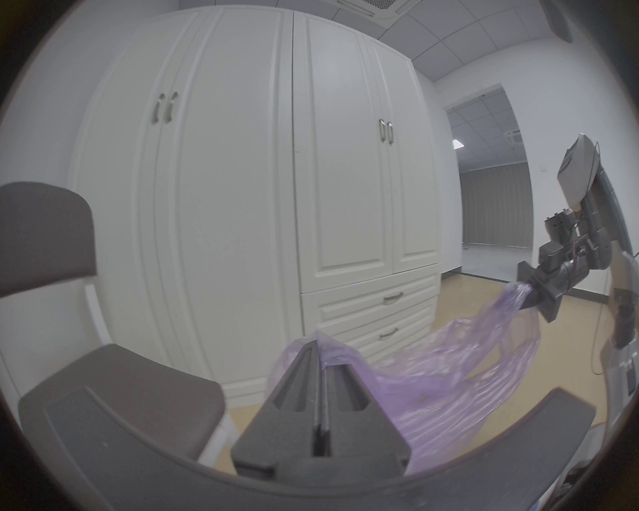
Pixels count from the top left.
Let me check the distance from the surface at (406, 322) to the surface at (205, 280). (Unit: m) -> approx. 0.863 metres
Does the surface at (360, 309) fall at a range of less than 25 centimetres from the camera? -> no
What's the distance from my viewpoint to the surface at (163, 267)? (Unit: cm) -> approx. 36.4 centimetres
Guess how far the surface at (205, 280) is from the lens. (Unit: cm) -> approx. 41.6 centimetres
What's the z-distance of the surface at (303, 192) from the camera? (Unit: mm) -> approx. 496 millimetres
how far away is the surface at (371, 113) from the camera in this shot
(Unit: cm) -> approx. 56.0 centimetres
